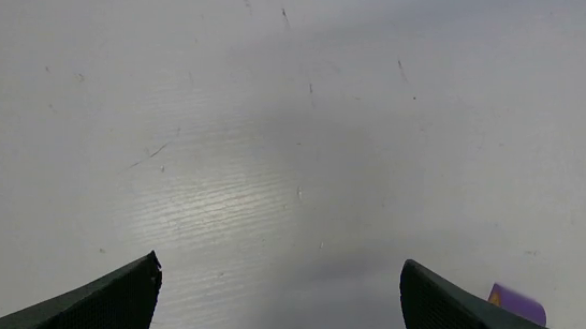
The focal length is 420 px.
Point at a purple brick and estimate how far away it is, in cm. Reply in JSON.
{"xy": [518, 303], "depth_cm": 28.0}
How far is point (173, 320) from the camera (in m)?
0.270
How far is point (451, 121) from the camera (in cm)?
28.7
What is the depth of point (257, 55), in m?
0.283
